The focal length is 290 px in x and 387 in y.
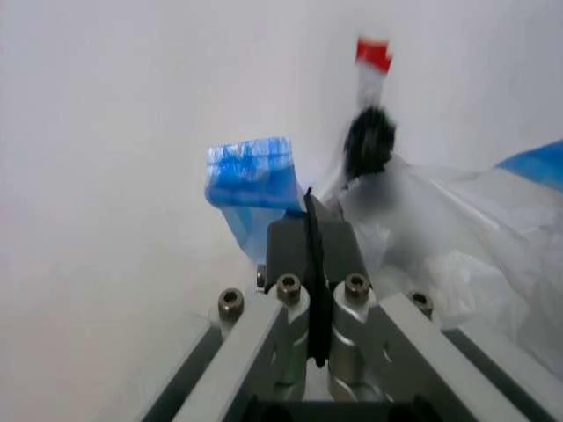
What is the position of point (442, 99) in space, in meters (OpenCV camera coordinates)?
(0.281, -0.146, 0.487)

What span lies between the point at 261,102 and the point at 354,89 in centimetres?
15.1

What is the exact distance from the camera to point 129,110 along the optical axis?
409 mm

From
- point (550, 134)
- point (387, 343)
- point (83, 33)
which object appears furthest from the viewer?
point (550, 134)

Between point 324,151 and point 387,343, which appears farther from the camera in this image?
point 324,151

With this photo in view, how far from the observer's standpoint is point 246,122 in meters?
0.439

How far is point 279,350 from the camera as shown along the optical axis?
8.0 cm

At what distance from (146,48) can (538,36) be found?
645mm

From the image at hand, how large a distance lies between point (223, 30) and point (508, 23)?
0.472 meters

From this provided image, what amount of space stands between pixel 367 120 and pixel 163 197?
322 millimetres

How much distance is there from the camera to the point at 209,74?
1.366 feet

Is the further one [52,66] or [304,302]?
[52,66]

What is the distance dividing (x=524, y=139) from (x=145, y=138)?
2.199 feet

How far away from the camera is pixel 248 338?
0.071 meters

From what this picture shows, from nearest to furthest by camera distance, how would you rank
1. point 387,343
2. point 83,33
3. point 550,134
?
point 387,343 → point 83,33 → point 550,134

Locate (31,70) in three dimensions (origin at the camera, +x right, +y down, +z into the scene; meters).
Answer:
(-0.333, -0.143, 0.380)

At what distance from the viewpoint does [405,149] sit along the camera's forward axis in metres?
0.495

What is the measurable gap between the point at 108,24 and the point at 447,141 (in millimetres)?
554

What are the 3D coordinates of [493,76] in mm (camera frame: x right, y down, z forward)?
(375, -179, 493)

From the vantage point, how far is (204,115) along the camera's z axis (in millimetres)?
427

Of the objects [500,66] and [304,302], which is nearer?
[304,302]

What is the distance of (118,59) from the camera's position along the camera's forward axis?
0.393 meters

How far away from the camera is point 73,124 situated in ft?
1.316
